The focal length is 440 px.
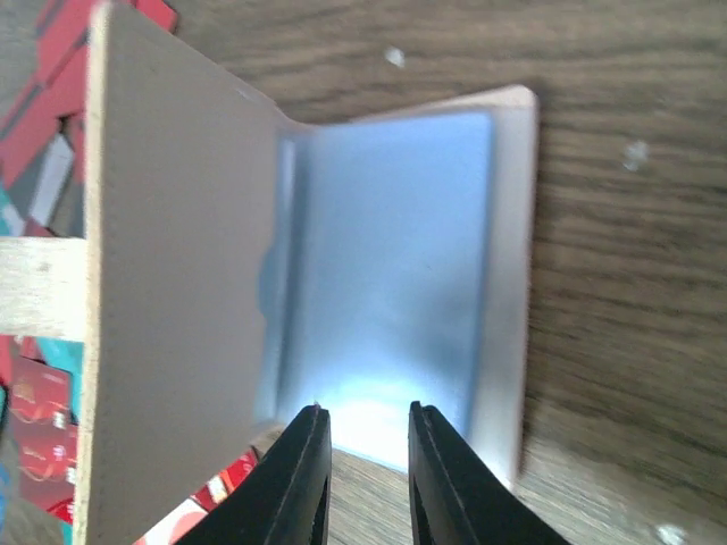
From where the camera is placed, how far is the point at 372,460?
137 millimetres

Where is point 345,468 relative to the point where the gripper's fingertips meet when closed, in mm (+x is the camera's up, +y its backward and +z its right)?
(-30, -49, -7)

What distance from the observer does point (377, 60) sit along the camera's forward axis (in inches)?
5.62

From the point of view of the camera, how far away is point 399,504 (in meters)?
0.134

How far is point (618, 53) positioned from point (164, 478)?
0.471 ft

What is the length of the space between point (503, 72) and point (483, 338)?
7.3cm

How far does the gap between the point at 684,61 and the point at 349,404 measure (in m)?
0.125

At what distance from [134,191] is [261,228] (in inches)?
1.89

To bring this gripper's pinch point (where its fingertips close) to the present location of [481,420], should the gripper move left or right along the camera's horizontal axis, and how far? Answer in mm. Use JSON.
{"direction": "right", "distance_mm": 31}

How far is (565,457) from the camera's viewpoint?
0.357 feet

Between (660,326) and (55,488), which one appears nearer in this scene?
(660,326)

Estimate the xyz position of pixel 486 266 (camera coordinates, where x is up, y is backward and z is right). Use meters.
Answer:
(0.002, -0.115, 0.033)

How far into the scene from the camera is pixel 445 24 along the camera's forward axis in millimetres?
130

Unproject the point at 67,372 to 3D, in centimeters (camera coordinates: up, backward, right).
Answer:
(-5.6, -24.3, -16.3)

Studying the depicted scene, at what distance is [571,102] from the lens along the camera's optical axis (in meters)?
0.110

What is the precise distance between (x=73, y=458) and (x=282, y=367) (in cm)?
17.3

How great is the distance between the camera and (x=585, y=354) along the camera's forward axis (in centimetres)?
10.7

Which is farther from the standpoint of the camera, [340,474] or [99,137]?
[340,474]

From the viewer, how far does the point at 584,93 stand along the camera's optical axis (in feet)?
0.358

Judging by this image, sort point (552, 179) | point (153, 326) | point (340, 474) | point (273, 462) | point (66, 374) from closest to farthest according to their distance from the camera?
1. point (273, 462)
2. point (153, 326)
3. point (552, 179)
4. point (340, 474)
5. point (66, 374)

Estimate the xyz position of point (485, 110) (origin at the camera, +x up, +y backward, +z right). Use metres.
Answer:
(0.044, -0.120, 0.034)

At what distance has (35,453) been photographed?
26.5cm

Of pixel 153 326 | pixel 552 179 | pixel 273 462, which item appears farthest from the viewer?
pixel 552 179

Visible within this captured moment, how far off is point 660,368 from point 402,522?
3.31 inches

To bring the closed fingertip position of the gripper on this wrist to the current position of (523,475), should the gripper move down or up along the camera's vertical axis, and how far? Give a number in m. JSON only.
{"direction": "down", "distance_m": 0.018}

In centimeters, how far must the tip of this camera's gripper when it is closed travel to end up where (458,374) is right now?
3.7
